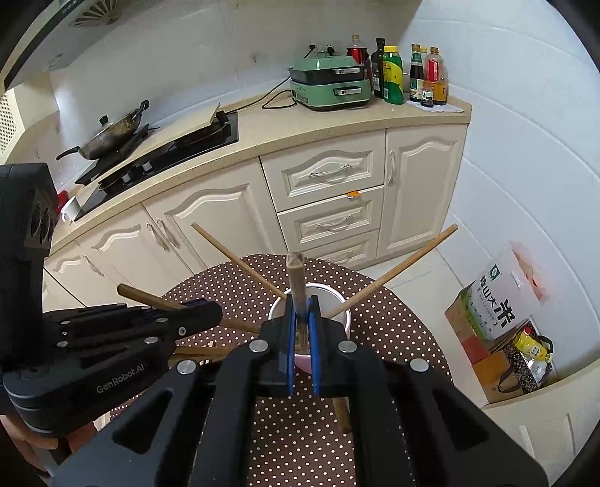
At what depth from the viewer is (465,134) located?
670 mm

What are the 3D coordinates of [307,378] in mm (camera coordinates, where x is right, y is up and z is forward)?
(12, -176, 264)

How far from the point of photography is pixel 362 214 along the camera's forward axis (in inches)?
34.13

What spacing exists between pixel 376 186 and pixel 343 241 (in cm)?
27.6

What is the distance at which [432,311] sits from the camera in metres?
0.95

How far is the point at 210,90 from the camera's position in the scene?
0.86 metres

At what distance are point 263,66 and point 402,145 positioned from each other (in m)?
0.73

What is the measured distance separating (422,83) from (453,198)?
553 mm

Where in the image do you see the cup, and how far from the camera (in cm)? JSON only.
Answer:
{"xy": [326, 301], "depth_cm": 24.2}

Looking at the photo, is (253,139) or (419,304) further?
(419,304)

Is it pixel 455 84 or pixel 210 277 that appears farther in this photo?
pixel 455 84

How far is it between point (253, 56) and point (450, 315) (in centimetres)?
150.6

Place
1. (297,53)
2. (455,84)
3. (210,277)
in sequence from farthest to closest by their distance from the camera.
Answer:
(297,53) → (455,84) → (210,277)

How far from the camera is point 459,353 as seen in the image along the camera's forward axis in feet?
2.51

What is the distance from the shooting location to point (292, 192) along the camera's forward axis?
2.375 ft

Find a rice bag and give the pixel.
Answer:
[499,300]

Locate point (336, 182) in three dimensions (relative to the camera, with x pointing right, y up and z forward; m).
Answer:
(0.126, 0.203, 0.736)

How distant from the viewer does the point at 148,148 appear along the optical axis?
61.4cm

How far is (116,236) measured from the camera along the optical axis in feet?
2.11
